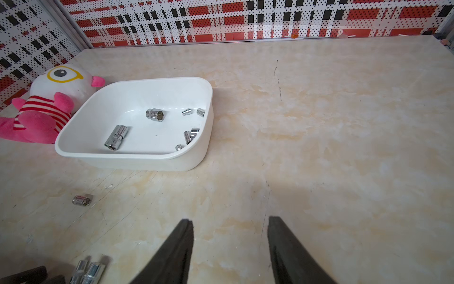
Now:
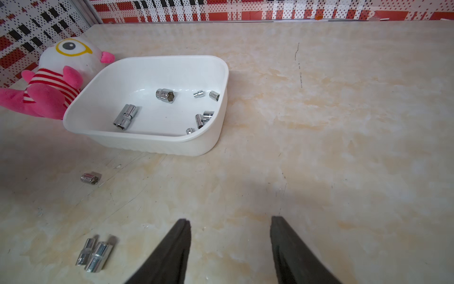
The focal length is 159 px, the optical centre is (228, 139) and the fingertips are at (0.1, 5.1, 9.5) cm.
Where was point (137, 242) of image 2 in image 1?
[129, 259]
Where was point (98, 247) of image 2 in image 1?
[90, 268]
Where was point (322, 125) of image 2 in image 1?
[300, 134]
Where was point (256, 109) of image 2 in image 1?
[241, 123]
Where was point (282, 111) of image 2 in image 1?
[264, 123]
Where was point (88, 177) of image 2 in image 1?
[80, 199]
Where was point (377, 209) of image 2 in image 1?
[351, 209]
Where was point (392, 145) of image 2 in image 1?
[362, 149]
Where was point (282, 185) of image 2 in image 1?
[266, 193]
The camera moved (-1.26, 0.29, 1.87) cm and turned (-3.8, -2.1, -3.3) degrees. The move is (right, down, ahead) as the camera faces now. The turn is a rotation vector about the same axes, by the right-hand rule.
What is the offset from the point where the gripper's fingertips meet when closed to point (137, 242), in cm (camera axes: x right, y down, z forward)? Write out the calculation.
Match in image 1: (129, 259)
Lens distortion: small
Without the rotation = (129, 259) rotated by (3.8, 2.1, 3.3) degrees = (135, 236)
Disparity in y = 236 - 242 = -6 px, too small to triangulate
Depth by eye ≈ 20.0 cm
Right of the camera ≈ -11.5 cm
Down from the camera ≈ 12.0 cm
Offset = (right, down, depth) - fingertips = (-11.5, 12.0, 20.0) - (0.1, 5.1, 9.5) = (-11.6, 6.9, 10.5) cm
Is that point where the fingertips would close? no
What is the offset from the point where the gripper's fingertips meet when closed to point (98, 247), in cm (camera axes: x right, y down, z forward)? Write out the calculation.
Match in image 1: (90, 268)
Lens distortion: small
Without the rotation = (90, 268) rotated by (3.8, 2.1, 3.3) degrees = (100, 241)
Disparity in y = 241 - 247 = -6 px, too small to triangulate
Depth by eye ≈ 19.1 cm
Right of the camera ≈ -15.7 cm
Down from the camera ≈ 12.1 cm
Offset = (right, down, depth) - fingertips = (-15.7, 12.1, 19.1) - (0.1, 5.1, 9.5) = (-15.8, 7.0, 9.6) cm
Is that point where the fingertips would close? no
